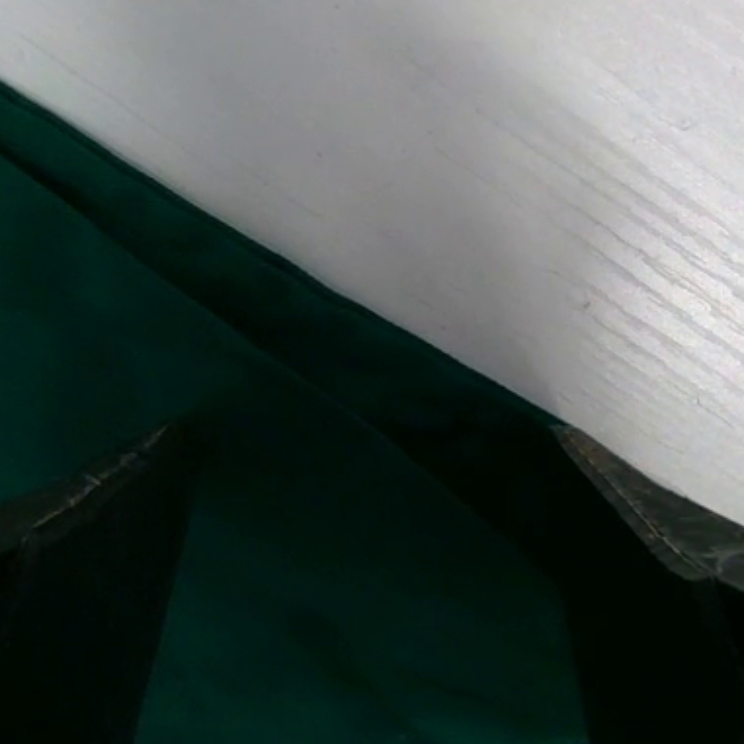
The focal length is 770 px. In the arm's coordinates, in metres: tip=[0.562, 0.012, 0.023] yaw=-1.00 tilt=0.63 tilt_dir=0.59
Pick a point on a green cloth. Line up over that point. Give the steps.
Green cloth: at (6, 305)
Going straight down, the gripper lands at: (366, 436)
Offset right in the image ≈ -0.070 m
Offset up in the image ≈ 0.026 m
Image right, in the arm's axes = (cos(yaw), sin(yaw)) = (cos(-1.00), sin(-1.00)) = (0.540, -0.841)
Image up, in the arm's axes = (-sin(yaw), cos(yaw)) = (0.841, 0.540)
Move = offset right × image right + offset up × image up = -0.070 × (0.540, -0.841) + 0.026 × (0.841, 0.540) = (-0.016, 0.073) m
Goal = tip + move = (0.562, 0.012) + (-0.016, 0.073) = (0.546, 0.085) m
Length of the move = √((-0.016)² + 0.073²) = 0.075 m
Already lined up (within 0.02 m)? 0.075 ≥ 0.02, so no
